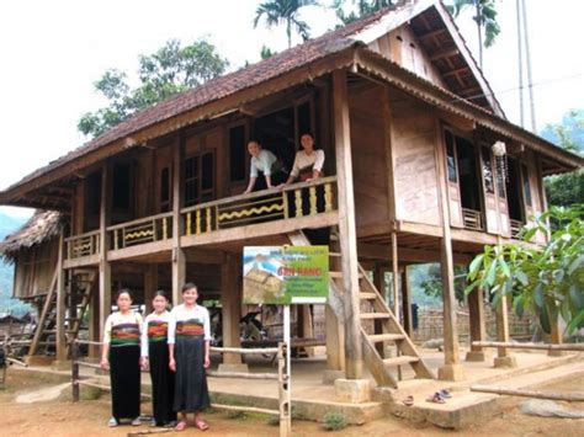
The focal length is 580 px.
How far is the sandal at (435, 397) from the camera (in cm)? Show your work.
Edges: (426, 399), (445, 401)
True size ≈ 23.4 cm
Size in the image = √((445 − 426)² + (401 − 399)²) = 19 px
Depth = focal length × true size / size in the image = 580 × 23.4 / 19 = 714.3 cm
